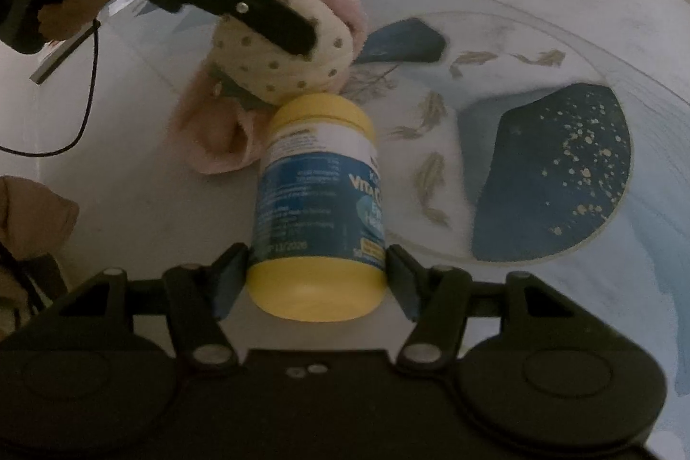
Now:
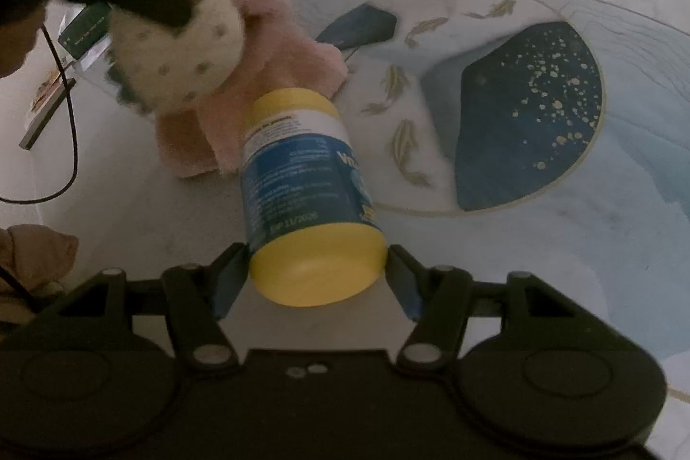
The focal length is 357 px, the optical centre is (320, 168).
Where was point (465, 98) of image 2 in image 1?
[499, 144]
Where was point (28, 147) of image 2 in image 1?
[39, 82]
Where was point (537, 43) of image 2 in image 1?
[578, 104]
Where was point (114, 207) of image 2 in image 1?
[117, 169]
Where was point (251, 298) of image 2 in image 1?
[249, 305]
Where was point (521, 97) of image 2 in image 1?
[553, 157]
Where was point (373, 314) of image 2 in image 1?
[366, 342]
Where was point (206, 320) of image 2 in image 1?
on the gripper
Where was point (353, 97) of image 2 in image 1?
[387, 115]
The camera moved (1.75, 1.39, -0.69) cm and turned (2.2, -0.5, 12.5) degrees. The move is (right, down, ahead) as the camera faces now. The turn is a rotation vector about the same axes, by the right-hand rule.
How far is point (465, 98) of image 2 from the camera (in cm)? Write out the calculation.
In image 1: (499, 144)
Lens distortion: too large to triangulate
Depth by eye ≈ 22.2 cm
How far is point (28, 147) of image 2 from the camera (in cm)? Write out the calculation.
In image 1: (39, 82)
Lens distortion: too large to triangulate
Depth by eye ≈ 50.9 cm
